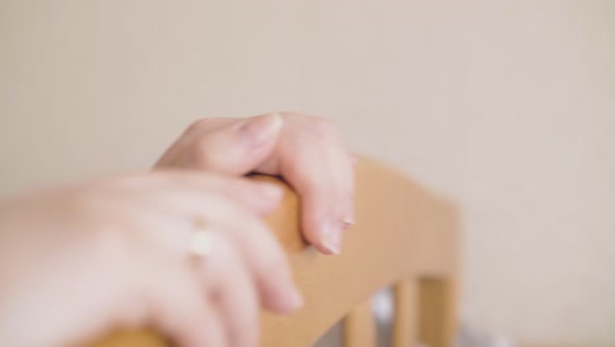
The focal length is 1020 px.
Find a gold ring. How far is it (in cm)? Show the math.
Location: (200, 239)
Opposite edges: (200, 218), (200, 256)
Size in the image = 256 - 218 = 38 px
Physical size ≈ 1.7 cm
Distance = focal length · physical size / size in the image = 1020 · 1.7 / 38 = 45.6 cm
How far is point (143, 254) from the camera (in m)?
0.426
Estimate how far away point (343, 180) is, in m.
0.636
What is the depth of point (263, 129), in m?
0.604
